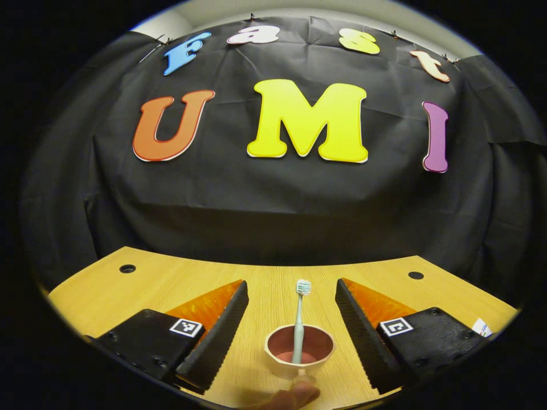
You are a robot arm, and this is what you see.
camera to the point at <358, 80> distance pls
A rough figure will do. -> Somewhere near 16in.
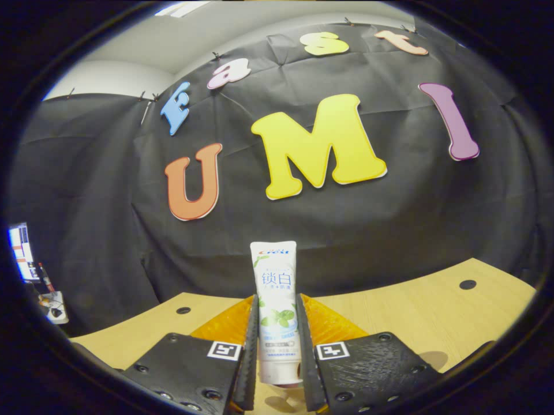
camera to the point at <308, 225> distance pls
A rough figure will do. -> Somewhere near 19in.
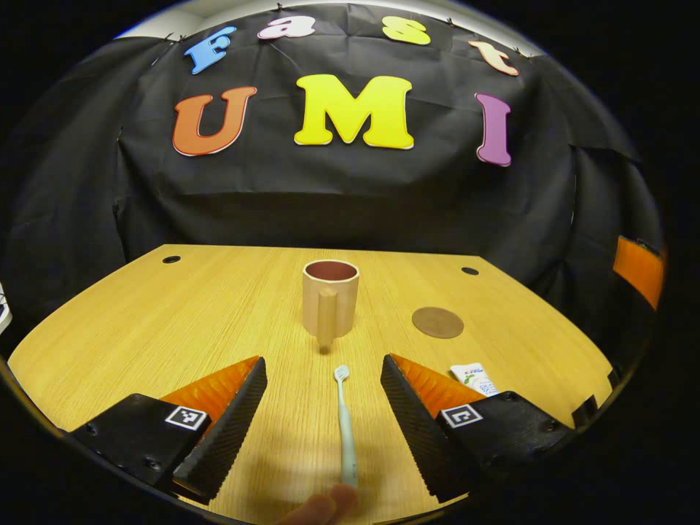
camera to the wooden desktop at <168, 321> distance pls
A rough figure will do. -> Somewhere near 11in.
